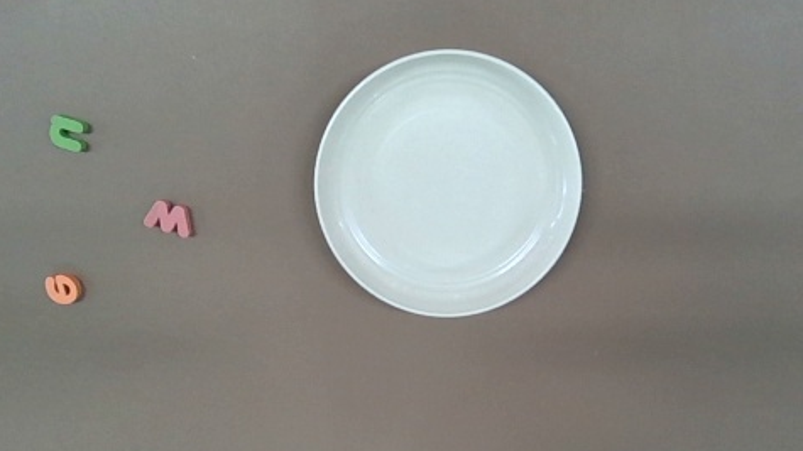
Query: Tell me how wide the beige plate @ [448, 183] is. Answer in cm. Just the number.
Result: 20.0
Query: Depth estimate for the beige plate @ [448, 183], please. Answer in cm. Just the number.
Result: 50.4
